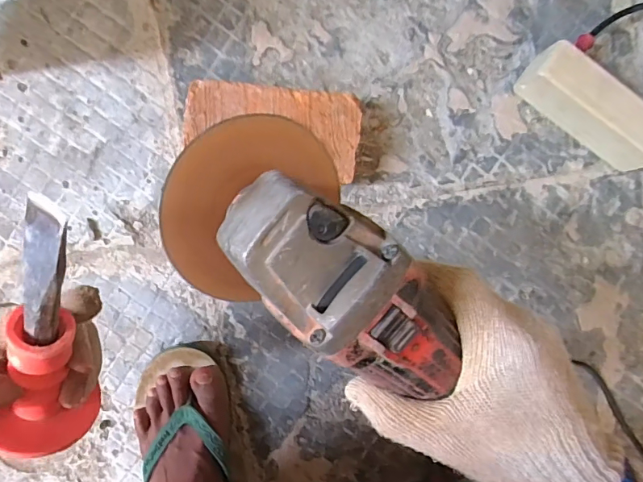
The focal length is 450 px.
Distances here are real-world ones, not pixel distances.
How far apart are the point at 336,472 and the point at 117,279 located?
348 millimetres

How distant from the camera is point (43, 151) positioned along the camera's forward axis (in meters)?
0.497

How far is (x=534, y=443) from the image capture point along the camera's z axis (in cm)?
23.3

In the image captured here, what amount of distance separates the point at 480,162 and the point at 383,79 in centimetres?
14.1

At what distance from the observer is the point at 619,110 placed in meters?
0.484

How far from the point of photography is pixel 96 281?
502 millimetres

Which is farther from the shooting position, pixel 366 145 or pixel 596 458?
pixel 366 145

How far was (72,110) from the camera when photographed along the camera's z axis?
50.0cm

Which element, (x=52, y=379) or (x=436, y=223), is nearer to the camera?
(x=52, y=379)

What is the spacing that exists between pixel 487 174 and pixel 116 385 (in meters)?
0.494

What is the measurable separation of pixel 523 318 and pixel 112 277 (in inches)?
16.95

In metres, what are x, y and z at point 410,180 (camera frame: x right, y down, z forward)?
(0.097, -0.065, 0.528)

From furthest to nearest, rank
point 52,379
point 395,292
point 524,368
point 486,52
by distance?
point 486,52 > point 52,379 > point 524,368 > point 395,292

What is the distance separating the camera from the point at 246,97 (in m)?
0.461

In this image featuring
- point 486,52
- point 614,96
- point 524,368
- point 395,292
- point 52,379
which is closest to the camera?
point 395,292

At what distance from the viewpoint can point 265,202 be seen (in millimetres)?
193

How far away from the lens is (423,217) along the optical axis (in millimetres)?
531

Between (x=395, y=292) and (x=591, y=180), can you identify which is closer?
(x=395, y=292)

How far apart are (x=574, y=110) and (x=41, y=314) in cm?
50.8

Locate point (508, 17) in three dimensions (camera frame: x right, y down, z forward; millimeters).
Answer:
(197, -234, 534)

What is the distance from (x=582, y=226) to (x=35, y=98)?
0.627 meters

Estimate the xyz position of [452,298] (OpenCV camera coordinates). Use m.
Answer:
(0.070, 0.032, 0.249)

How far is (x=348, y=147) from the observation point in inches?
18.78
